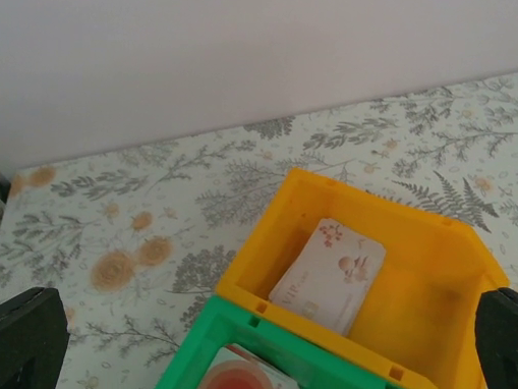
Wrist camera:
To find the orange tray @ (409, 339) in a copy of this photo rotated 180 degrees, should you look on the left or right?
Left
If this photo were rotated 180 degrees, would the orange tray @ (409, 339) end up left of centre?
Yes
